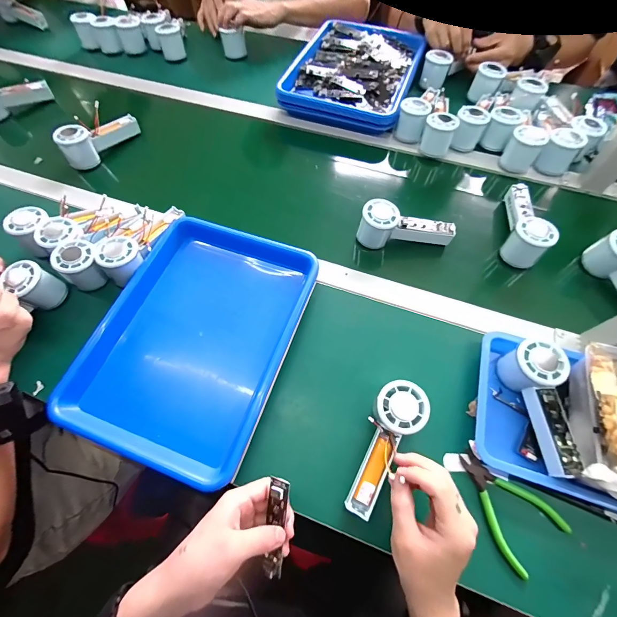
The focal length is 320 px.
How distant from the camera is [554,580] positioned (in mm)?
335

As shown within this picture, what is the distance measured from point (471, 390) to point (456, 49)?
2.384 ft

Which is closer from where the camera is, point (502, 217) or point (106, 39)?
point (502, 217)

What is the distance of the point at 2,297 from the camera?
15.70 inches

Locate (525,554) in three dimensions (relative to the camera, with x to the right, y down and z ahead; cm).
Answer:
(23.6, 26.7, 34.4)

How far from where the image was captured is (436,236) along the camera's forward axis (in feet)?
1.686

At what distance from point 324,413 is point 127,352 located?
287mm

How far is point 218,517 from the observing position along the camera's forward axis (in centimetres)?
30.6

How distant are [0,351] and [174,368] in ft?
0.662

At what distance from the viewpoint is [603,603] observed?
0.327 m

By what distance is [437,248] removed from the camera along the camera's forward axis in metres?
0.539

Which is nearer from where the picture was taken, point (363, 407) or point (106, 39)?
point (363, 407)

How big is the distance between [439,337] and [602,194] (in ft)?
1.410

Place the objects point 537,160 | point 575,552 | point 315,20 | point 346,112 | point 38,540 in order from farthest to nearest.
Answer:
1. point 315,20
2. point 346,112
3. point 537,160
4. point 38,540
5. point 575,552

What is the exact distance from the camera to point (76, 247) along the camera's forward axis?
1.486 feet

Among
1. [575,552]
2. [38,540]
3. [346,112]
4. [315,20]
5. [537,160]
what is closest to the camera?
[575,552]

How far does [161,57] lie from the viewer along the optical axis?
83.5 cm

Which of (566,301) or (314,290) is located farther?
(566,301)

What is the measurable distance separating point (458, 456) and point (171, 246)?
503 mm

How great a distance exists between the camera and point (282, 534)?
31.0 cm

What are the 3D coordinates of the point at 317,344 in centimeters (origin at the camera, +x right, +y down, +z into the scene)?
(1.4, 5.3, 46.5)

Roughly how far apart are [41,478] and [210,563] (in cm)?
41.9

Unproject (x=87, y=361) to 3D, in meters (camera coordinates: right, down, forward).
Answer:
(-0.294, 0.070, 0.421)
